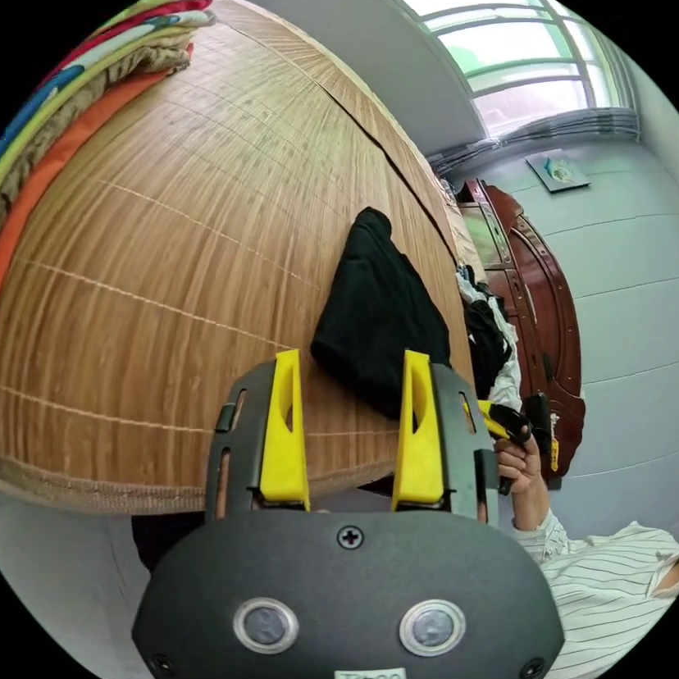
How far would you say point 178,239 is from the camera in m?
0.151

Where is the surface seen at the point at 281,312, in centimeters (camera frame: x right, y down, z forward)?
(-5.6, -2.7, 22.0)

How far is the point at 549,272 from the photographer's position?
132.6 cm

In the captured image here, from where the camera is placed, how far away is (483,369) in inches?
34.98

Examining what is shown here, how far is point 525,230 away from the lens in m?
1.519

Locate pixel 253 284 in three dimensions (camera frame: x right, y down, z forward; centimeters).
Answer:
(-7.8, -5.0, 20.2)

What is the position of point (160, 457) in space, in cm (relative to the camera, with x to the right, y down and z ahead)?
(-11.7, 7.3, 11.0)

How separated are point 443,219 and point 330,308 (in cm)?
128.6

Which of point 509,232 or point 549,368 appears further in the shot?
point 509,232

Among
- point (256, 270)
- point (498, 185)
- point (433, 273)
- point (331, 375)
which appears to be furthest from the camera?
point (498, 185)

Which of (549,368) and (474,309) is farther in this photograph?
(549,368)

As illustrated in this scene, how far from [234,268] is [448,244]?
1.130 metres

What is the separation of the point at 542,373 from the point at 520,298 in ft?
1.823

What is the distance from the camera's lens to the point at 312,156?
329 mm

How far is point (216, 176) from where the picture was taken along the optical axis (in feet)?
0.610

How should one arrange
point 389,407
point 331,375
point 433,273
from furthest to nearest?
point 433,273 → point 389,407 → point 331,375

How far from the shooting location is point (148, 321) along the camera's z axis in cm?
12.7

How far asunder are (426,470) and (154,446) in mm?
157

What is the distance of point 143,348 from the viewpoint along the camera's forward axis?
0.121m

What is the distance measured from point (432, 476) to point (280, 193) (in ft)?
1.024

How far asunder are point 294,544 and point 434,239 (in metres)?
1.006

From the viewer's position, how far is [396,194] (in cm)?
61.6

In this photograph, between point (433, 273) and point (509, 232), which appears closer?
point (433, 273)
